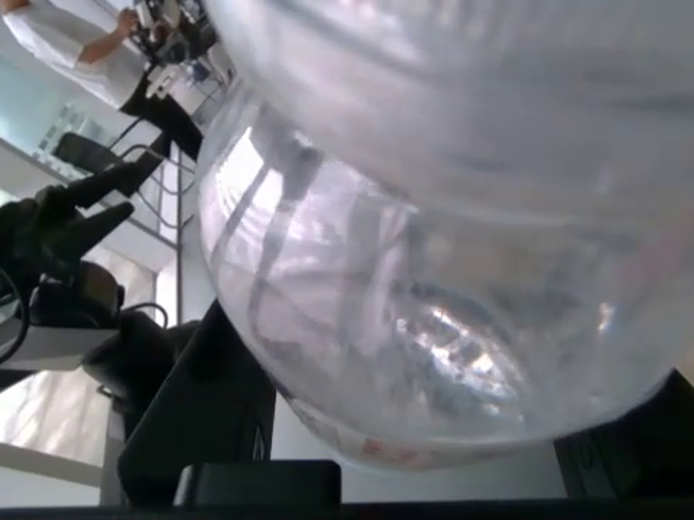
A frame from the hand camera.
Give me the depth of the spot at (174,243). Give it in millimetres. 3394 mm, roughly.
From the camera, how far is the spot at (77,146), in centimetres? 326 cm, roughly.
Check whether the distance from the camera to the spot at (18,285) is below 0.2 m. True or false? false
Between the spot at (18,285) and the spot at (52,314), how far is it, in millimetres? Around 40 mm.
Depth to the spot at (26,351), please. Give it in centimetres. The depth is 42 cm.
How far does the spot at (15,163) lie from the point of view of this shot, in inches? Roughly 109 in.
